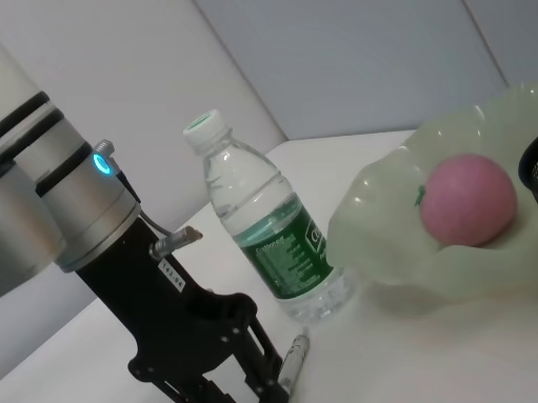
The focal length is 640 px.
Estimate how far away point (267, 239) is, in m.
0.47
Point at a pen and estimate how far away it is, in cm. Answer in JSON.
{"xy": [290, 361], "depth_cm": 45.5}
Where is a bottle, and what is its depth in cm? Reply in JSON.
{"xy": [270, 224], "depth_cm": 46.6}
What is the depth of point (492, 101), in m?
0.51
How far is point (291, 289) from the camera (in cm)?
48.0
